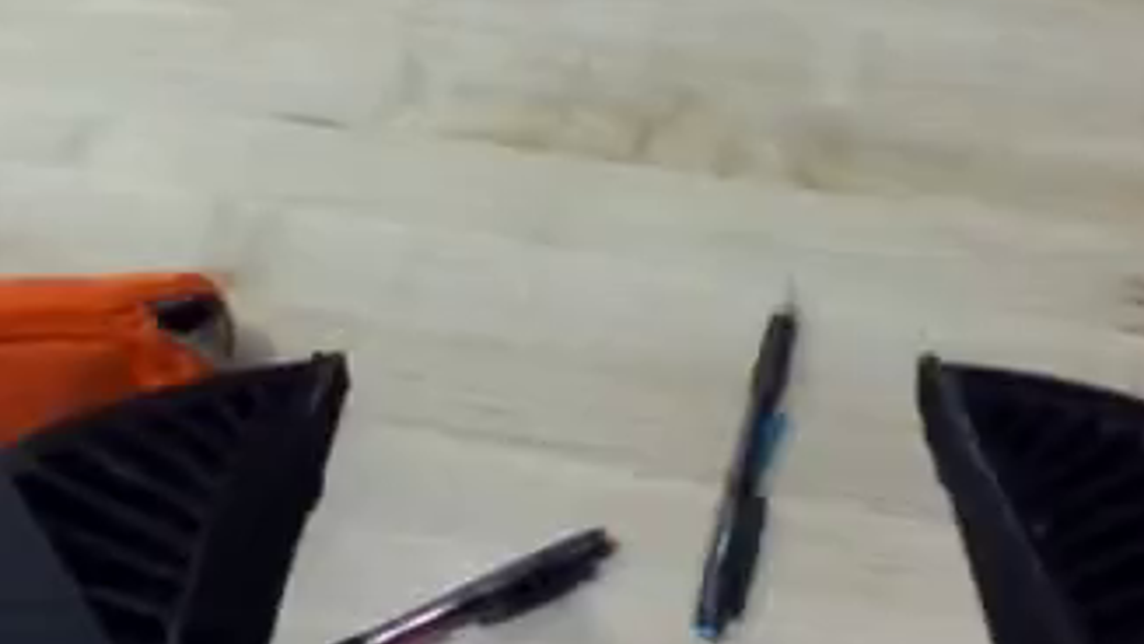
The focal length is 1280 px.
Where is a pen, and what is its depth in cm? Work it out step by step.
Position in the image: (739, 516)
Edge pixels: (713, 637), (790, 302)
Apparent span = √((790 - 713)² + (637 - 302)²) = 344 px
Actual span ≈ 13.4 cm
Distance = focal length · actual span / apparent span = 1280 · 13.4 / 344 = 49.9 cm
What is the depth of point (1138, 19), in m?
0.581
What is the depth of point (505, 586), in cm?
46.2
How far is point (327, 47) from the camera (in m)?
0.595
